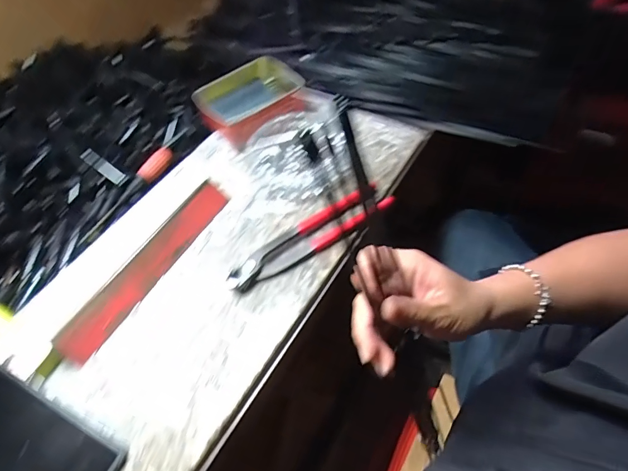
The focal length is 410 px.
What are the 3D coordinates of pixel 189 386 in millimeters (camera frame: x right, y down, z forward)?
(-112, 137, 369)

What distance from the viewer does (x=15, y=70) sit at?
2.059 feet

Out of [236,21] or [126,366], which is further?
[236,21]

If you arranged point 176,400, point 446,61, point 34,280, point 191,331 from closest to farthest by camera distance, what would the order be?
point 176,400, point 191,331, point 34,280, point 446,61

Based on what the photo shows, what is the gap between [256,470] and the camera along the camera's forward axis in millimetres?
839

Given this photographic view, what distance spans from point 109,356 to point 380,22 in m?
0.581

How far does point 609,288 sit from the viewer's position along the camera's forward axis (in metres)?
0.344

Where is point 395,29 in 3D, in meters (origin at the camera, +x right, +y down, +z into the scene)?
(0.121, -0.306, 0.606)

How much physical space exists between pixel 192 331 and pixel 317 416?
0.578 metres

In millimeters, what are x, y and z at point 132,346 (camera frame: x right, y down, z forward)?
(-174, 106, 390)

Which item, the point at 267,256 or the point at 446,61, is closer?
the point at 267,256

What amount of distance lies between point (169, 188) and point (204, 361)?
0.768 feet

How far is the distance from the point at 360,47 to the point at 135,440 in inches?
22.21

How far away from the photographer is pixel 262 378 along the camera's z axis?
0.369m

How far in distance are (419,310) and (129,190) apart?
0.393 meters

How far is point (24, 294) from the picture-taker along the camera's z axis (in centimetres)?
44.0

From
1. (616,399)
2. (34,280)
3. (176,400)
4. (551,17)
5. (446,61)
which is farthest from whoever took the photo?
(551,17)

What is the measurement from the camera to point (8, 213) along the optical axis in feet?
1.572

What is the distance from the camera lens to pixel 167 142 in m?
0.545

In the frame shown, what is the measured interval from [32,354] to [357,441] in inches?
26.82

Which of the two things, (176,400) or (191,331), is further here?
(191,331)

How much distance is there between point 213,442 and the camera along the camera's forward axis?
33.7cm

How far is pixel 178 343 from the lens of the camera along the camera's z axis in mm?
392
